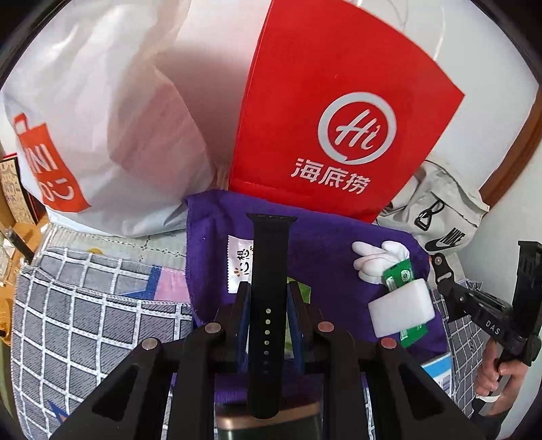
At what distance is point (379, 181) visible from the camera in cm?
22.6

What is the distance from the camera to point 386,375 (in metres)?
0.049

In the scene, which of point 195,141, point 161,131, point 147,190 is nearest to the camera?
point 161,131

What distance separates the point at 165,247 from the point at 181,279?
0.043 m

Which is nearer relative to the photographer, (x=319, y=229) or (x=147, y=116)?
(x=147, y=116)

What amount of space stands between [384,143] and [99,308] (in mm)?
344

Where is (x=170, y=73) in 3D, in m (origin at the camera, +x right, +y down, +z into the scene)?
(-0.125, -0.208, 0.186)

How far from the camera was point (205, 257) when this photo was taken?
0.619 ft

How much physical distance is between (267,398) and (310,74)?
23.1 centimetres

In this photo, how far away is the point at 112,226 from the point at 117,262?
0.044m

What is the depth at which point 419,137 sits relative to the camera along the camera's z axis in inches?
6.60

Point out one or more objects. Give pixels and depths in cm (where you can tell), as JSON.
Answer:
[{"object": "checked bedcover", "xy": [85, 322]}, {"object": "blue box", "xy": [439, 369]}, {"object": "white Miniso plastic bag", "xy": [102, 129]}, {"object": "purple towel", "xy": [325, 244], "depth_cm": 27.2}, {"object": "black watch strap", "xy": [269, 271], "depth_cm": 11.8}, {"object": "red paper bag", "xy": [339, 118], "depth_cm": 16.3}]

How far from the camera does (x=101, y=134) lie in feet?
0.263

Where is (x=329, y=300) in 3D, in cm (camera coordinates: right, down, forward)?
(7.3, 7.7, 23.1)

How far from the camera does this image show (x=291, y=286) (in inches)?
4.45

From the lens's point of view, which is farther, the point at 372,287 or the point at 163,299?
the point at 372,287

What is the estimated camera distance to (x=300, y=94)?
148 millimetres

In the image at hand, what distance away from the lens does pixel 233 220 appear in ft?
0.778
